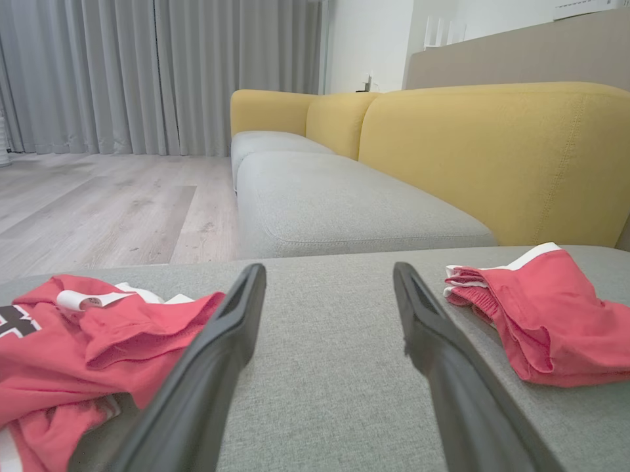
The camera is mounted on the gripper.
1. Between pixel x=403, y=56 and pixel x=464, y=231, which is at greater depth? Reply in plain English.
Probably pixel x=403, y=56.
2. Is distance camera to pixel x=589, y=414 smaller than 9.2cm? True or false?
false
3. Depth check: which is nearer the camera, pixel x=48, y=410 or pixel x=146, y=197? Reply in plain English.
Pixel x=48, y=410 is nearer the lens.
4. Tell me how far it is between pixel x=403, y=56 and pixel x=464, y=231. Roughly is fine. Reply in plain English.
Best guess: 149cm.
5. what depth is pixel x=317, y=378 at
Roughly is fine. Reply in plain English.
Looks like 23cm.
6. What depth would a depth sensor at the camera report for pixel x=522, y=375? Roughly is fine. Reply in plain English.
About 23cm from the camera.
